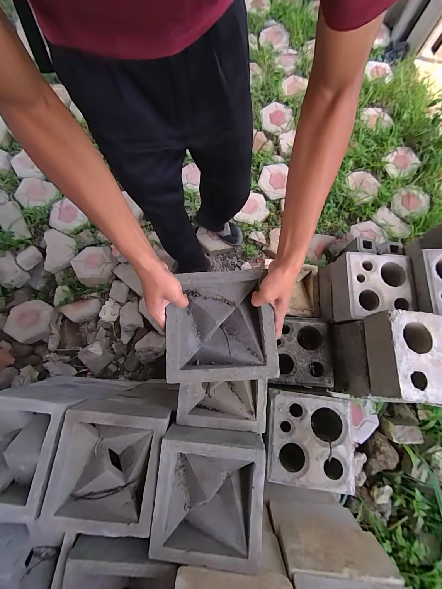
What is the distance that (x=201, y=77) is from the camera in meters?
0.429

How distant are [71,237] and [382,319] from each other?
54.95 inches

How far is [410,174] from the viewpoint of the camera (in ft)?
4.235

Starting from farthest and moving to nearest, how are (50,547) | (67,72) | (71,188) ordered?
(50,547) → (67,72) → (71,188)

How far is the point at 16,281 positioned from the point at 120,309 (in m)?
0.528

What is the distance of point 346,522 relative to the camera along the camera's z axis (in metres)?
0.535

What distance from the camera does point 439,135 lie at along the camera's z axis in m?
1.233

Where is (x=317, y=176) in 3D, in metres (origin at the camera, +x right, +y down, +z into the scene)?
(0.141, -0.174, 0.343)

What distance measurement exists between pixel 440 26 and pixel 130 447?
2.588 metres

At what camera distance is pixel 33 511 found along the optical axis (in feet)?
1.417

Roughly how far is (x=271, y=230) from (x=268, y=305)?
0.918 m

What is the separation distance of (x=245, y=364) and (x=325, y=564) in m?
0.403

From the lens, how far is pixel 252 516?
1.392 feet

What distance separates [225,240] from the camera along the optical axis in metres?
1.164

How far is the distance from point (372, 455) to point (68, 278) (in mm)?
1579

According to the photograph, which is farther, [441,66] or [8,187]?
[441,66]

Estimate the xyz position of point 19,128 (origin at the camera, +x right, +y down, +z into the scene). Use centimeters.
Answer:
(-25.1, -20.7, 29.3)

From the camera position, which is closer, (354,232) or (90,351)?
(90,351)

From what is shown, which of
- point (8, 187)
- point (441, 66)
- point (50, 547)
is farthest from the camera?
point (441, 66)

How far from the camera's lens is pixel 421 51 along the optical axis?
4.886ft

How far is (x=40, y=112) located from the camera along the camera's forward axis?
29.2 cm

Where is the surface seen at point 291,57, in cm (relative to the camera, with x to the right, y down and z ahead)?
(45.0, -152.3, 150.2)

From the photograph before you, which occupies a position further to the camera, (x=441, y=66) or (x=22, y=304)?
(x=441, y=66)
